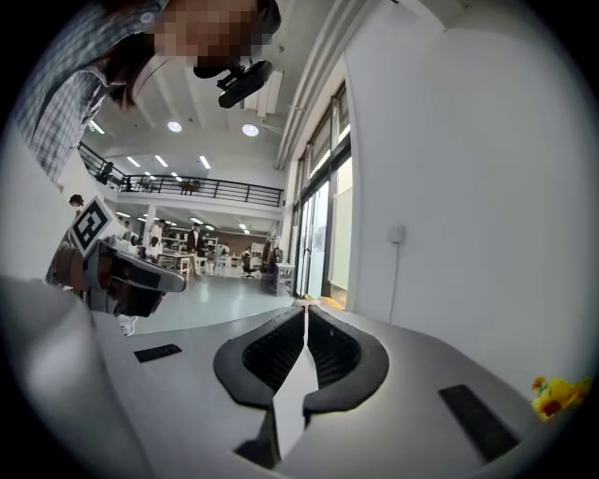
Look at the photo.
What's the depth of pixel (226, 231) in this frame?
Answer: 182.1 in.
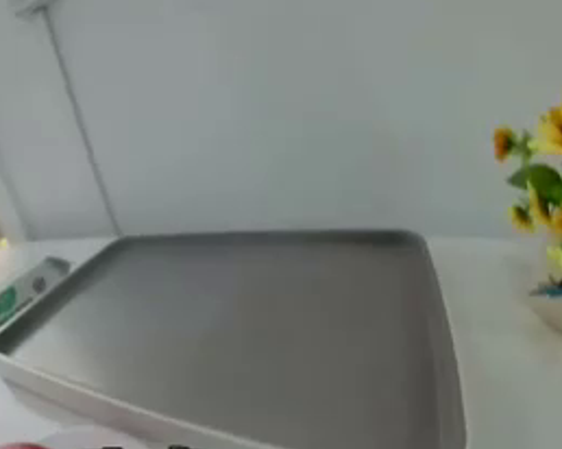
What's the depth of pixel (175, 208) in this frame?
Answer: 24.0 in.
